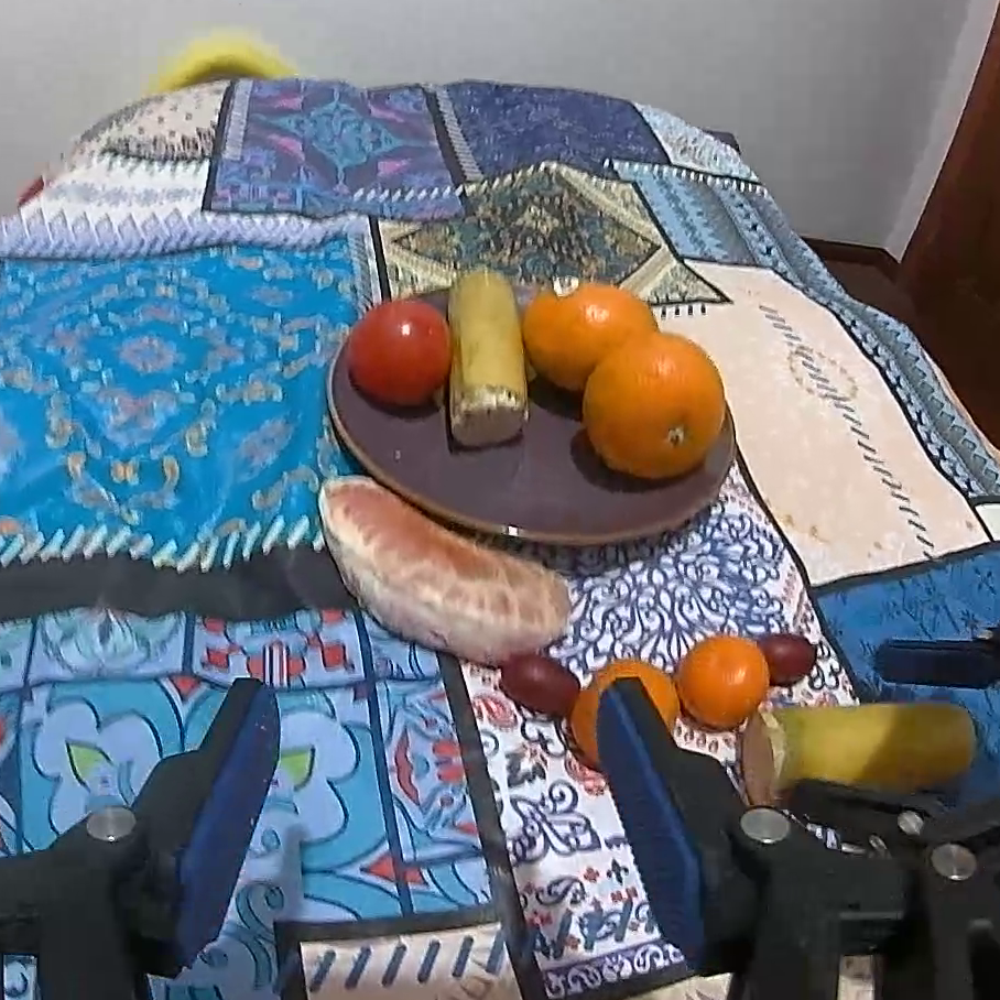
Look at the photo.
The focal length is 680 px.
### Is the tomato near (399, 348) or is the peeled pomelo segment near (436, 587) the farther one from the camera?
tomato

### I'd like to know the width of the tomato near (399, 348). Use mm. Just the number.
48

